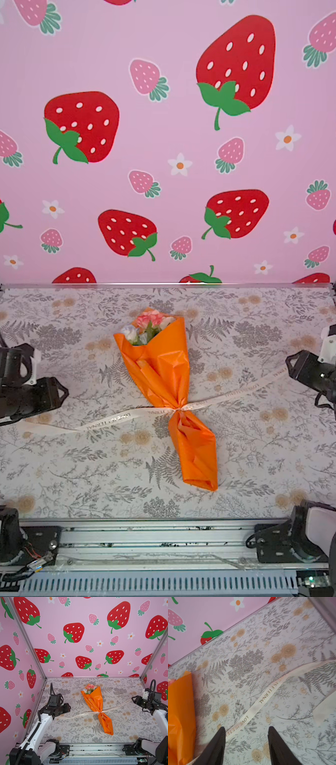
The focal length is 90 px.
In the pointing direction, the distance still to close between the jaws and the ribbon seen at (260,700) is 16 centimetres.
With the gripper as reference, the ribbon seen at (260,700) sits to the right.
